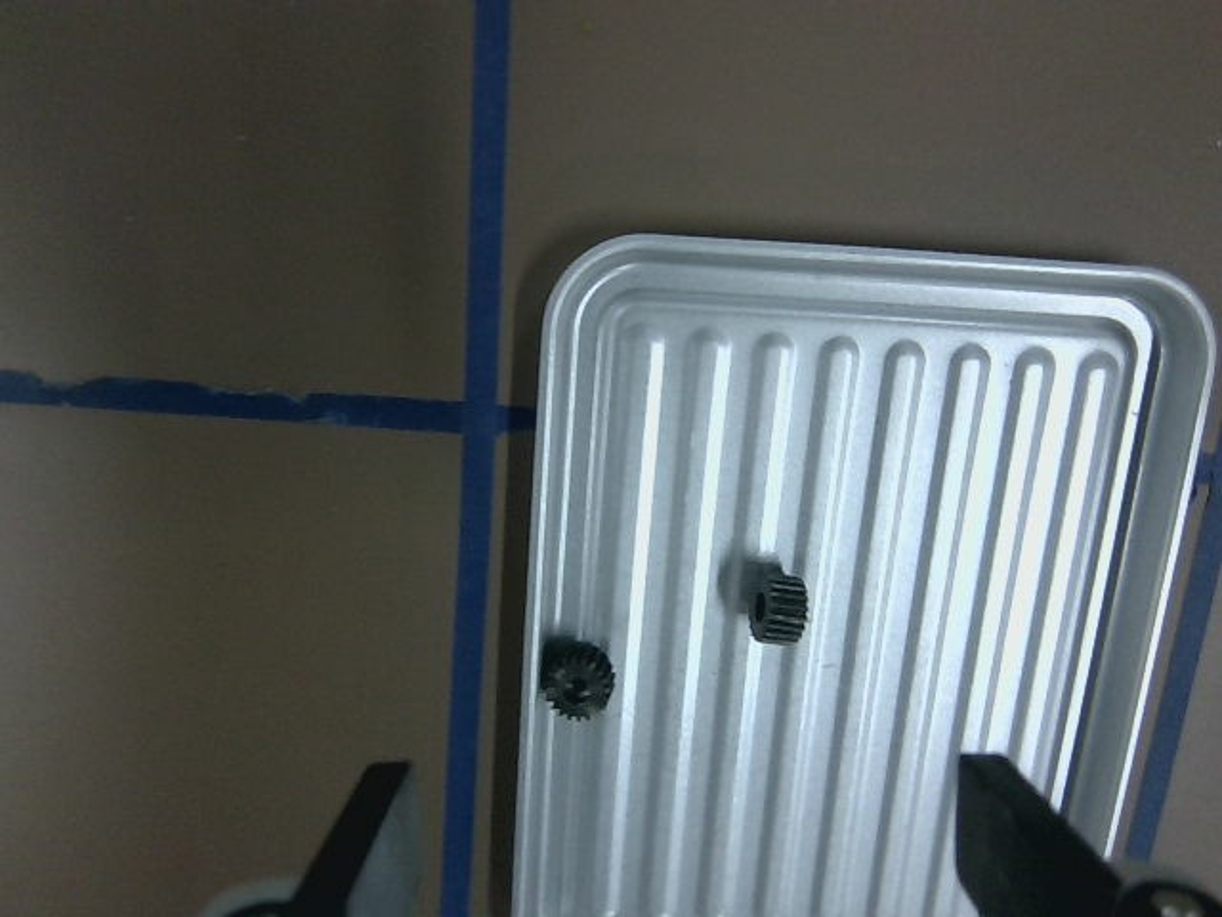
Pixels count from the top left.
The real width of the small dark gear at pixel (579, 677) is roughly 0.02 m.
